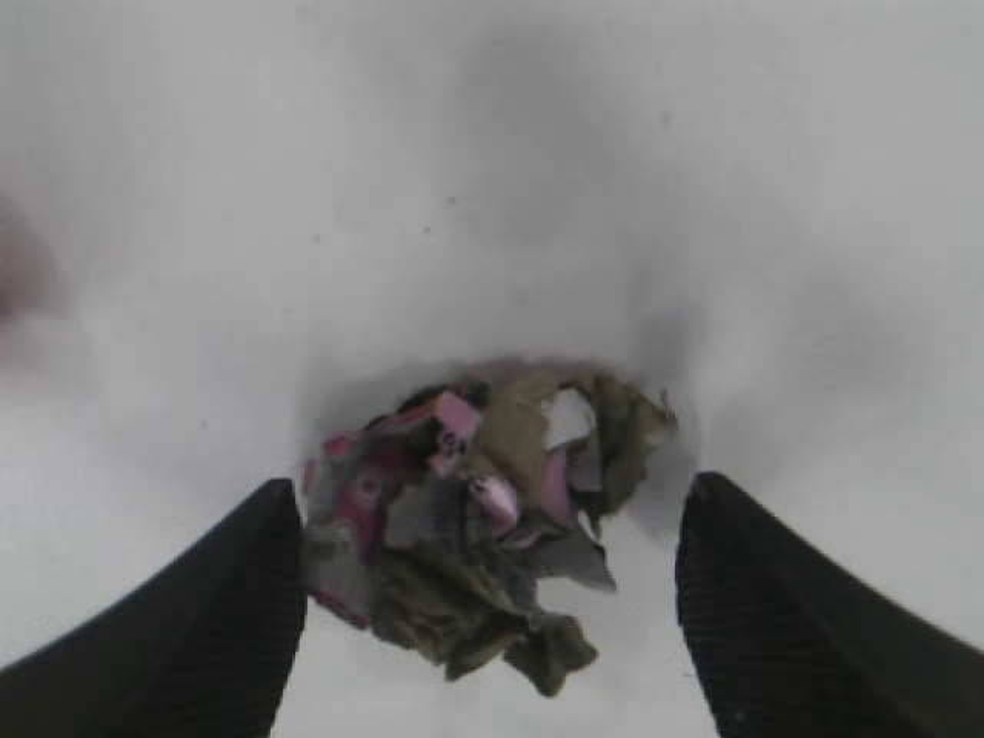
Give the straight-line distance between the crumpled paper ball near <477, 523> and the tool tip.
Something like 15 millimetres.

